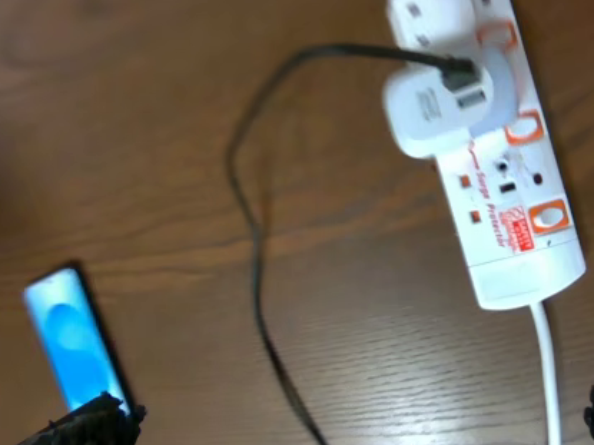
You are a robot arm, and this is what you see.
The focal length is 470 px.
Q: Does the TCP fall short of the phone at (56, 294) after 20 cm along its heading? Reply YES or NO.
A: YES
Q: Check: the phone at (56, 294) lies to the left of the end effector? Reply YES or NO.
A: YES
